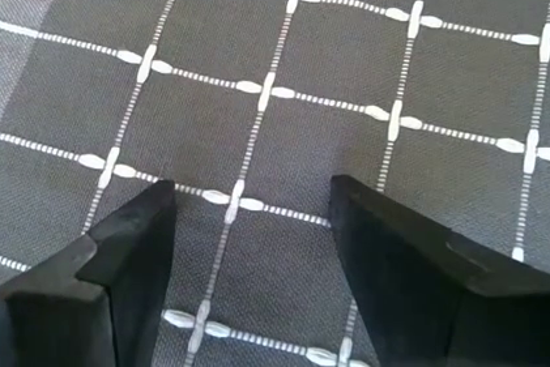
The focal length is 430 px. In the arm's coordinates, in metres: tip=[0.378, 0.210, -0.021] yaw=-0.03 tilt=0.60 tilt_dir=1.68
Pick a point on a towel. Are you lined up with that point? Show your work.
Towel: at (346, 52)
Spot straight below the gripper: (254, 205)
Offset right in the picture ~ 0.027 m
Offset up in the picture ~ 0.042 m
Picture right, in the arm's axes = (cos(yaw), sin(yaw)) = (cos(-0.03), sin(-0.03)) = (1.000, -0.030)
Picture up, in the arm's axes = (-sin(yaw), cos(yaw)) = (0.030, 1.000)
Move = offset right * picture right + offset up * picture up = 0.027 * (1.000, -0.030) + 0.042 * (0.030, 1.000) = (0.028, 0.041) m
Target = tip + move = (0.378, 0.210) + (0.028, 0.041) = (0.406, 0.251) m
Distance to move = sqrt(0.028**2 + 0.041**2) = 0.050 m
Lined up (within 0.02 m)? 0.050 >= 0.02, so no
